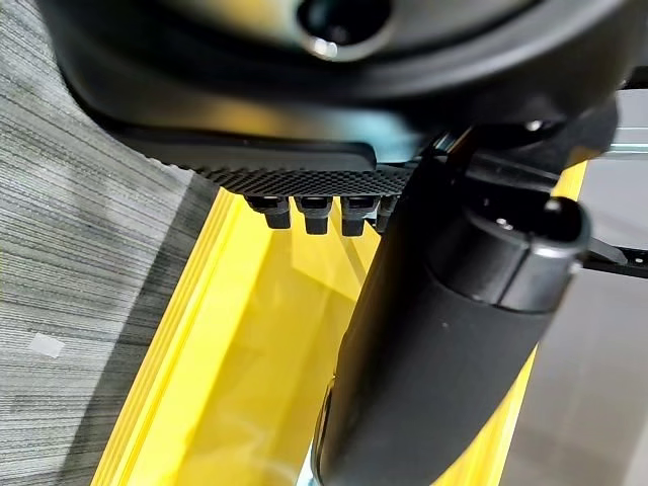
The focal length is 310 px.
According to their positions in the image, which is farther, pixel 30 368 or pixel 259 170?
pixel 30 368

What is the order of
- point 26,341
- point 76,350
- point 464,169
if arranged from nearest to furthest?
point 464,169 → point 26,341 → point 76,350

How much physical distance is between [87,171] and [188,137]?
0.57 metres

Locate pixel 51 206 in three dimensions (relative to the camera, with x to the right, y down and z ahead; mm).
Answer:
(-431, -74, 448)

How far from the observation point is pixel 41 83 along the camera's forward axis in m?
0.41

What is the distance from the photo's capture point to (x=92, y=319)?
1.711 feet

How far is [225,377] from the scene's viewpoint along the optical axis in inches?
18.68

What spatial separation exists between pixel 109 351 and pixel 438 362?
680mm

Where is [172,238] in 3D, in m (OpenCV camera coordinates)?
(-0.332, -0.034, 0.603)

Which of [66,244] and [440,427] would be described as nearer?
[440,427]

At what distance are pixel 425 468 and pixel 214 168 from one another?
0.290 feet

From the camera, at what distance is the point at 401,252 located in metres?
0.06

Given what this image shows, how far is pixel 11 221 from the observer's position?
1.366 feet

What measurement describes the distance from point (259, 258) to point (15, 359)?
395mm

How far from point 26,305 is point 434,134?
0.63m

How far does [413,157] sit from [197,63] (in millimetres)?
41

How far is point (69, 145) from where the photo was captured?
1.477 feet

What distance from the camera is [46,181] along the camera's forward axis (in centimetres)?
43.8

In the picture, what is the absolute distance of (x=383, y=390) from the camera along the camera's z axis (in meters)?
0.07

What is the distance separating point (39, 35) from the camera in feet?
1.30

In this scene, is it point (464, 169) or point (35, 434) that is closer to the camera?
point (464, 169)

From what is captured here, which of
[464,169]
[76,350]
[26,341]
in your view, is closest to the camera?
[464,169]

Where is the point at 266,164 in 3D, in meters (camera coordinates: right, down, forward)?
(-0.015, -0.019, 0.062)
